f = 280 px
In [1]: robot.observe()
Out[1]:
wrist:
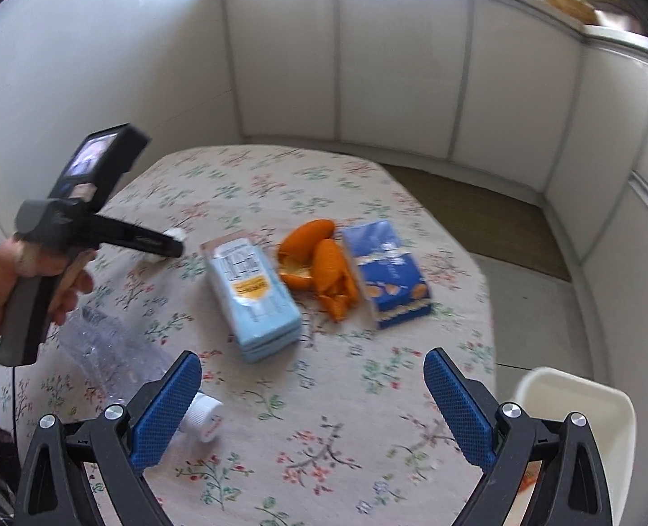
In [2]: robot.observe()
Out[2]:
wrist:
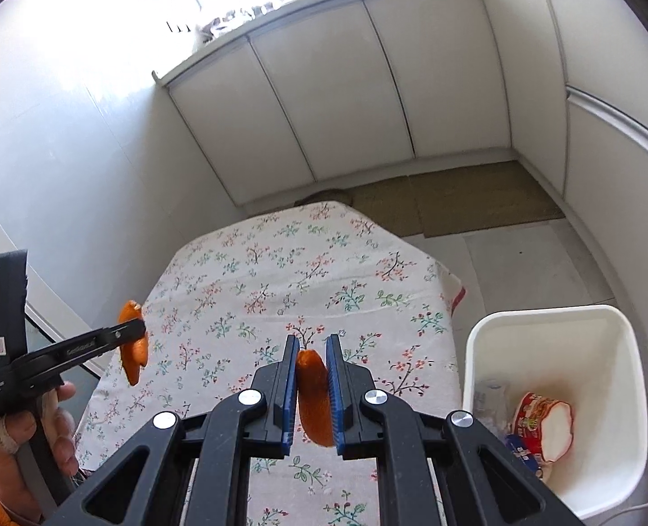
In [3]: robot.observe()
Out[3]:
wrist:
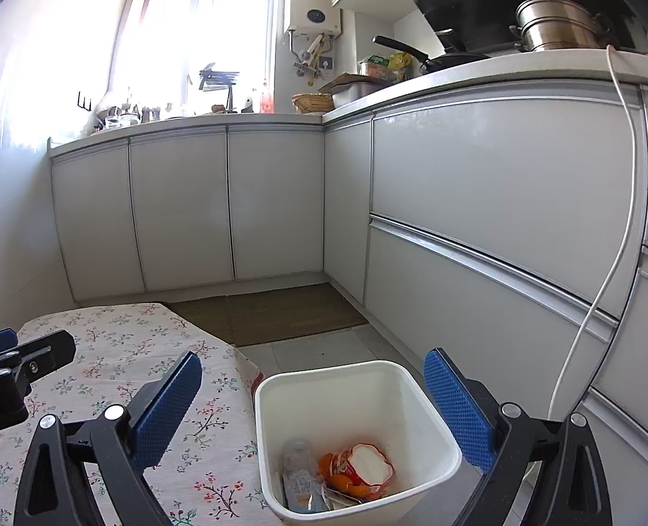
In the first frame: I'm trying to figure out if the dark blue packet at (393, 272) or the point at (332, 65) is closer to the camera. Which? dark blue packet at (393, 272)
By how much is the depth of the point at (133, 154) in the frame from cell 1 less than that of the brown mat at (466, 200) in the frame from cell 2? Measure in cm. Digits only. 64
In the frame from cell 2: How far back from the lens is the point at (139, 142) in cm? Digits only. 72
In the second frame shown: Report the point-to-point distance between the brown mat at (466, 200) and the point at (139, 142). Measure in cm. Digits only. 111
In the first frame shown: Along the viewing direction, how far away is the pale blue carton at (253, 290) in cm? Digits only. 21
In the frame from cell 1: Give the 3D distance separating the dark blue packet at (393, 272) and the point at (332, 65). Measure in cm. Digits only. 81
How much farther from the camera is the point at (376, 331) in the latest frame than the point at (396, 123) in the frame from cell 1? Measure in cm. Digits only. 14
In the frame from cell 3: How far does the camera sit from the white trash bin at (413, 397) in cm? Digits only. 34
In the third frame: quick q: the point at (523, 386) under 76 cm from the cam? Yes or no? Yes.
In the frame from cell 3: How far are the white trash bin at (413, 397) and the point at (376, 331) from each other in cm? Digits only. 62
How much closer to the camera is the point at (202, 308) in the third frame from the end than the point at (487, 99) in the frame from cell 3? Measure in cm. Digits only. 14
